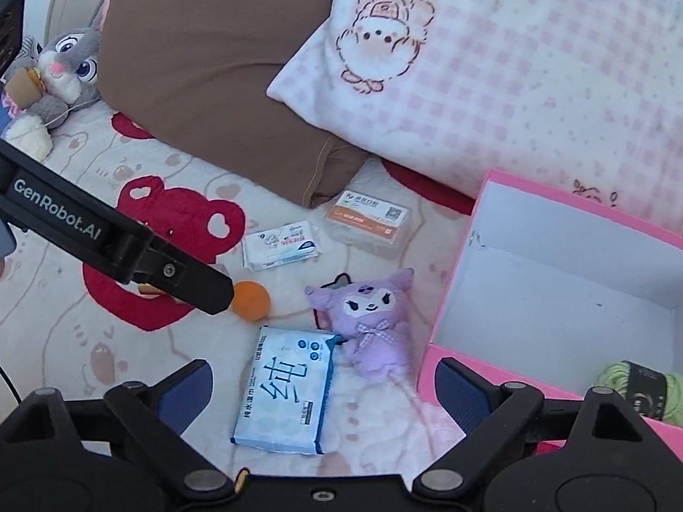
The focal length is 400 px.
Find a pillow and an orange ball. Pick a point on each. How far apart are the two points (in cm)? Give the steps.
Pillow: pixel (202, 27), depth ≈ 51.6 cm
Orange ball: pixel (250, 303), depth ≈ 40.0 cm
Difference in the image plane ≈ 43.0 cm
Depth difference = 51.6 - 40.0 = 11.6 cm
Distance = sqrt(difference in the image plane^2 + depth difference^2) = sqrt(43.0^2 + 11.6^2) = 44.5 cm
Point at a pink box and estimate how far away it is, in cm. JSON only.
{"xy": [563, 286], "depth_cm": 39.2}
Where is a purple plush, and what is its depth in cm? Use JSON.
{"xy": [369, 313], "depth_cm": 36.6}
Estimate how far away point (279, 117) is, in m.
0.492
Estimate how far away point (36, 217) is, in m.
0.102
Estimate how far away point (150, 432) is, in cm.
6.9
